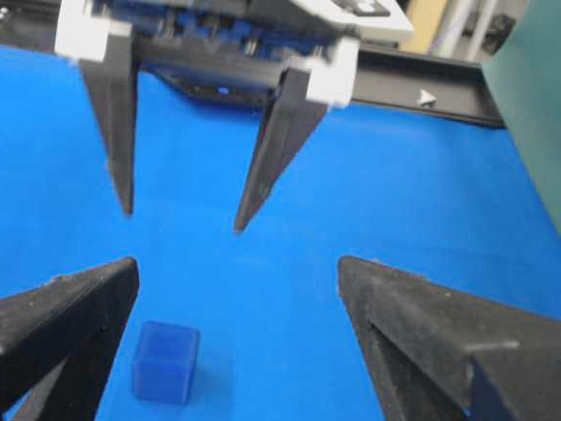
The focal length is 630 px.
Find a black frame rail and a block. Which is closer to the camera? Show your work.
Black frame rail: pixel (427, 81), depth ≈ 82.9 cm
Block: pixel (166, 362), depth ≈ 39.5 cm
Compare the depths: 39.5 < 82.9
Answer: block
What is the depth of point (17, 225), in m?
0.523
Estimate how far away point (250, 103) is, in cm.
69.8
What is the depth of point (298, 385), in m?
0.461
